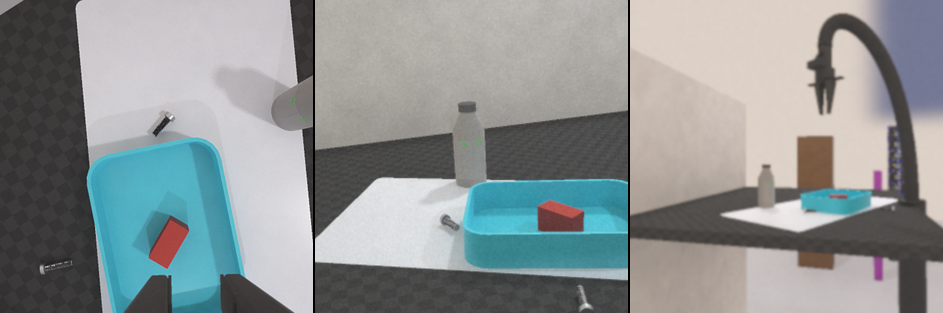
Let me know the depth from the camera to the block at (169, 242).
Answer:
39.5 centimetres or so.
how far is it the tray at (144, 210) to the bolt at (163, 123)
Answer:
12.0 centimetres
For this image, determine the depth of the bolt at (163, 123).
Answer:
Looks like 42.4 centimetres.
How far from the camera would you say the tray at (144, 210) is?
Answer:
That's 43.2 centimetres.
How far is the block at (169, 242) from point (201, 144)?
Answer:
Best guess: 13.4 centimetres.
